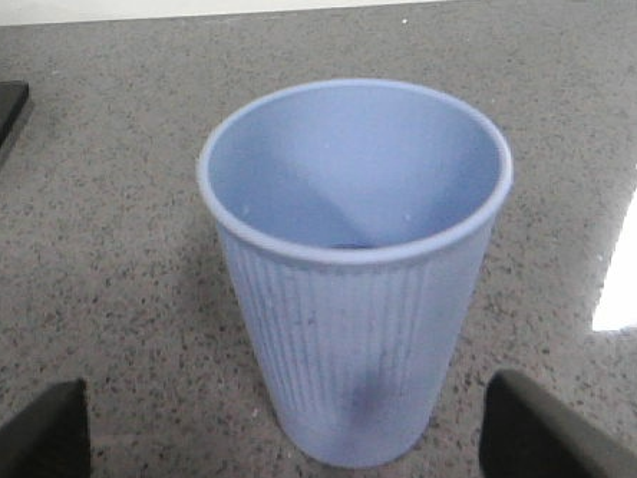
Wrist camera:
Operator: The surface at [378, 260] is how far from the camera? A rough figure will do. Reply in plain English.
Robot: The surface at [378, 260] has a depth from the camera of 16cm.
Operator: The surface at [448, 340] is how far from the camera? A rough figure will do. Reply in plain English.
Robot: The surface at [448, 340] has a depth from the camera of 20cm.
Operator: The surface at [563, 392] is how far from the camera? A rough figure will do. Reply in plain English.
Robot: The surface at [563, 392] has a depth from the camera of 25cm.
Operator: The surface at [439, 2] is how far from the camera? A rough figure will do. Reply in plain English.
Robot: The surface at [439, 2] has a depth from the camera of 50cm.
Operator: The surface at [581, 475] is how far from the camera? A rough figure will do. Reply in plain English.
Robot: The surface at [581, 475] has a depth from the camera of 8cm.
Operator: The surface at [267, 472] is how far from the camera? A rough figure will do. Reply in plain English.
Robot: The surface at [267, 472] has a depth from the camera of 23cm.
